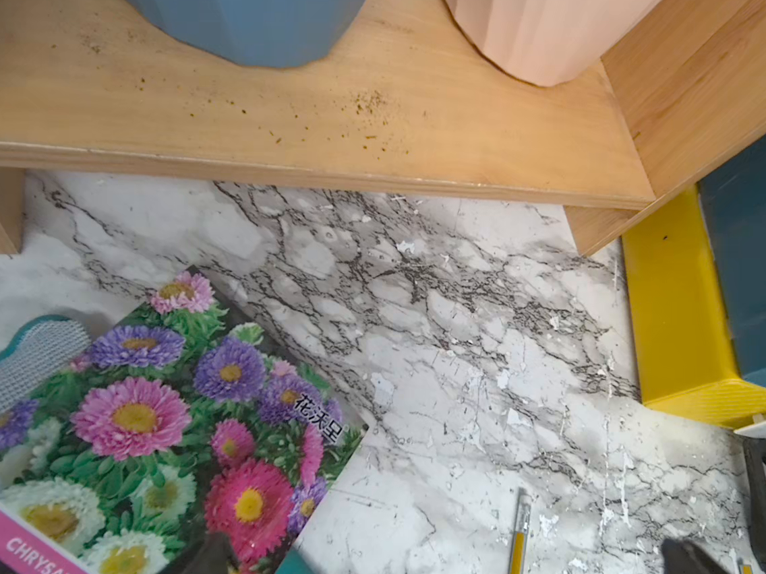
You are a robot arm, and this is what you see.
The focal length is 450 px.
Give the along-axis distance from the fingertip plane to the seed packet. Tell me briefly.
Approximately 7.5 cm.
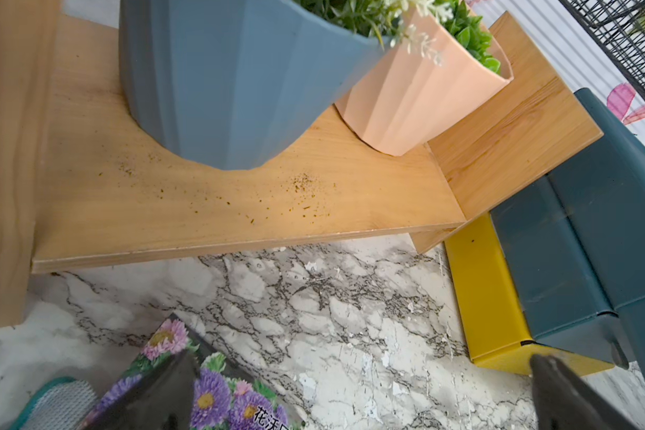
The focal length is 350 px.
Give the along-axis distance from the fingertip plane to the seed packet at (233, 418). Tell me briefly.
Approximately 6.0 cm.
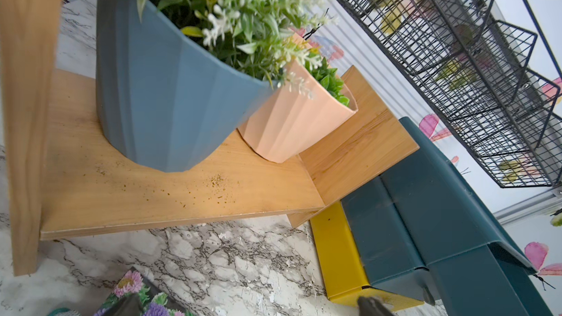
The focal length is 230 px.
Give the along-axis distance from the fingertip plane to the yellow lowest drawer at (338, 252). Tell me briefly.
Approximately 21.6 cm.
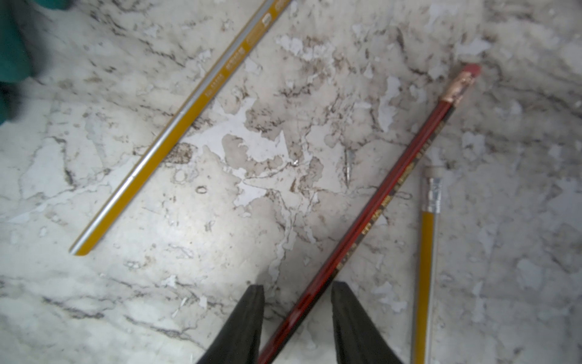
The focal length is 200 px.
Give the along-axis distance from the fingertip plane to the red-and-black pencil at (393, 189). Tell me briefly.
Approximately 2.0 cm.
